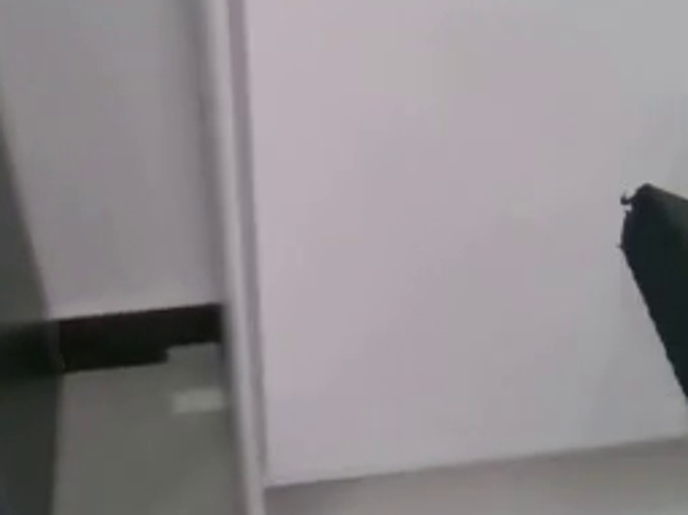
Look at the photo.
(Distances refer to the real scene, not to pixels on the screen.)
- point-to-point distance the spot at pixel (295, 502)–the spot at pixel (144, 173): 0.310 metres
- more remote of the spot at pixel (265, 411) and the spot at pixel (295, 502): the spot at pixel (295, 502)
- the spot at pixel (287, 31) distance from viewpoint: 0.402 metres
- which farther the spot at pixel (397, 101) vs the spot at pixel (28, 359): the spot at pixel (28, 359)
